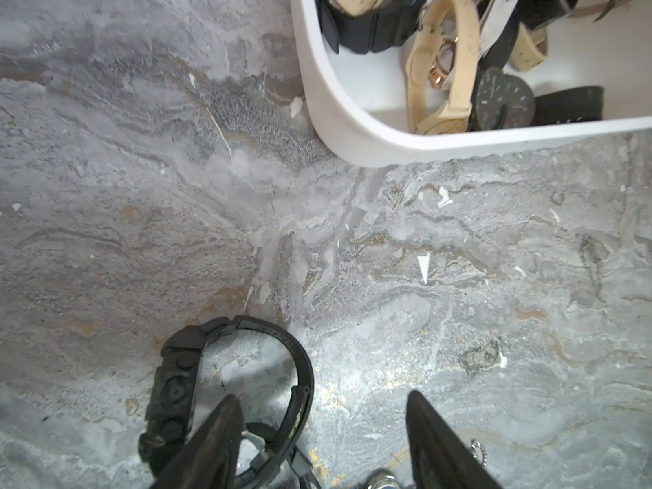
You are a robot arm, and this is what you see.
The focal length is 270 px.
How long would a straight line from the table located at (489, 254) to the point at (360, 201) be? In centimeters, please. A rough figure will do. Around 11cm
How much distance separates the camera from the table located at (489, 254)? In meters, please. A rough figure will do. Around 0.20m
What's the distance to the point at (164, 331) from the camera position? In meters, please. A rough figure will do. Around 0.15m
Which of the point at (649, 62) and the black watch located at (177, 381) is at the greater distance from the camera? The point at (649, 62)
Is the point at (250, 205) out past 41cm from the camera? No
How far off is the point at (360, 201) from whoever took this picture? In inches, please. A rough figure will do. Around 7in
